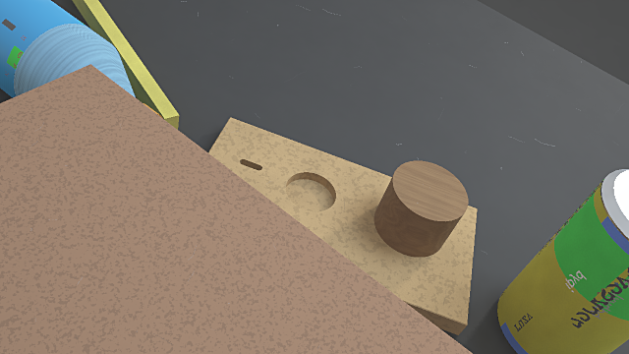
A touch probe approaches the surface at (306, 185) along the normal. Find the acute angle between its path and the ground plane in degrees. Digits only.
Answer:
90
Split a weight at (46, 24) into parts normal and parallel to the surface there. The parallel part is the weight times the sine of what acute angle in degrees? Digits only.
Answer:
4
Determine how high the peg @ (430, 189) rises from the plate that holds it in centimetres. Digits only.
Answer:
3.8
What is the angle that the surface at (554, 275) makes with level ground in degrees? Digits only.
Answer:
90
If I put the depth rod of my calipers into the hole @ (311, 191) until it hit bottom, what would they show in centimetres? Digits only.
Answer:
0.7
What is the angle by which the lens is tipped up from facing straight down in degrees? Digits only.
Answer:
45
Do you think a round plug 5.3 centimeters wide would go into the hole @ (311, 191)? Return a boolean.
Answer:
False
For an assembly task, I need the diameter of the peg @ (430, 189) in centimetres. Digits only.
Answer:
5.0
